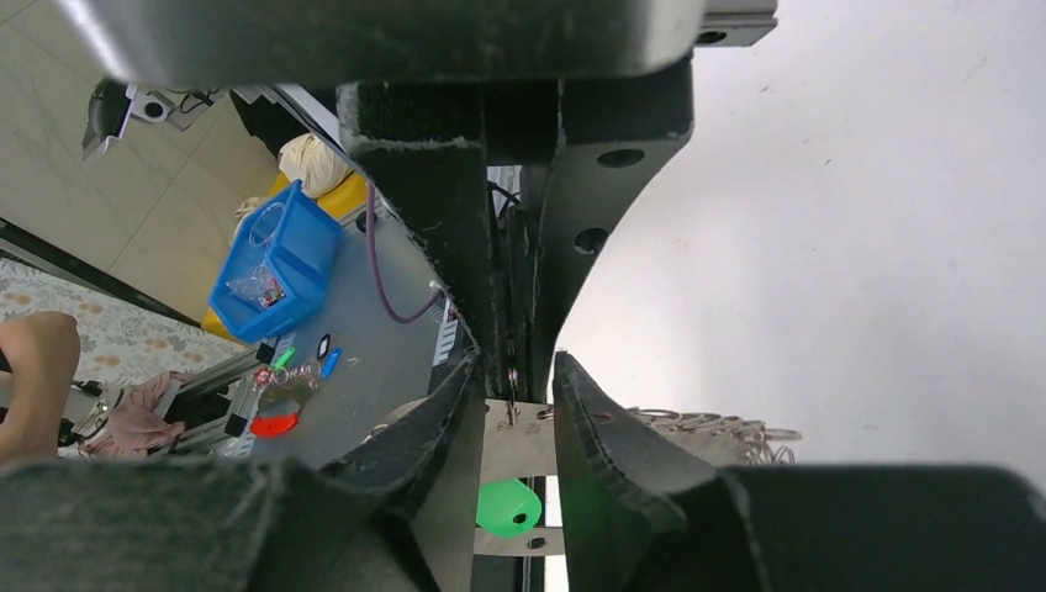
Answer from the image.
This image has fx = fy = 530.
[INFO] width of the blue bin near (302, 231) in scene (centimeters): 24.6
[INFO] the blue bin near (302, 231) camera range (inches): 34.4
